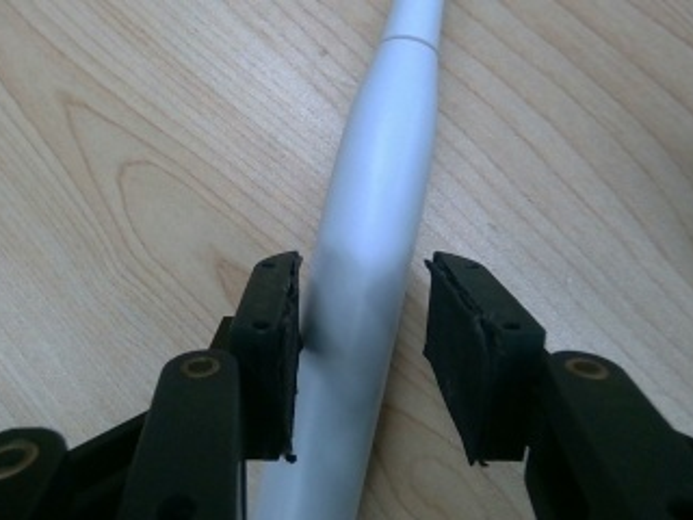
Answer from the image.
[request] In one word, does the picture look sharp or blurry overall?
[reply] Blurry
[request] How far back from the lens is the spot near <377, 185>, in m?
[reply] Roughly 0.112m.
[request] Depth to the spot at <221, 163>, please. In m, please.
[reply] Roughly 0.136m.
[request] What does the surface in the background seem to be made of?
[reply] Light wood or wood-look laminate
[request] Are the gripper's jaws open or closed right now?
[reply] The gripper is open, with a gap between its two jaws.
